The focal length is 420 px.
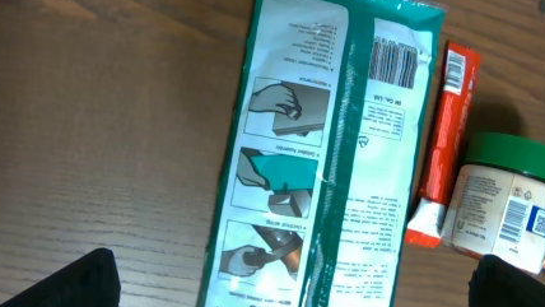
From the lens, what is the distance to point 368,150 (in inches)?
11.09

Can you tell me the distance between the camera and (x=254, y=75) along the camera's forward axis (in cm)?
27.4

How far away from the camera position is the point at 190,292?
283 mm

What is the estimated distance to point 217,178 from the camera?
0.284m

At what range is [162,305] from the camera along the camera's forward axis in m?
0.280

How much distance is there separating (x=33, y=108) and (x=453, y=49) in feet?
0.967

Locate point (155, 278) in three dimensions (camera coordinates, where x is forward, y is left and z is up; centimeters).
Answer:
(27.9, 7.5, -8.1)

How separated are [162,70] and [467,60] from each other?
22.7cm

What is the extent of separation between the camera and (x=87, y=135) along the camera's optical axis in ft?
0.882

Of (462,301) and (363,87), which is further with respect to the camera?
(462,301)

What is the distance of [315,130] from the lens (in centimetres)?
27.4

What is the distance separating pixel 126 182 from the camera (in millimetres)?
274

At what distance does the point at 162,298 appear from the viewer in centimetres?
28.0

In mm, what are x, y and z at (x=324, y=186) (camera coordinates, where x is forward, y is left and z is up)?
(275, -35, -22)

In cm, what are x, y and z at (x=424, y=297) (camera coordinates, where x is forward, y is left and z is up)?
(31.4, -11.6, -11.0)

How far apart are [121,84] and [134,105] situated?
1.5 centimetres

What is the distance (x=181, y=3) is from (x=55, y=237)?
0.170 meters

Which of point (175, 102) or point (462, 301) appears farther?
point (462, 301)

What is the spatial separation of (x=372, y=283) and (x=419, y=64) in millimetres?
159

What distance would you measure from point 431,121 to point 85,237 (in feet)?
0.829

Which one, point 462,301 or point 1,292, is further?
point 462,301
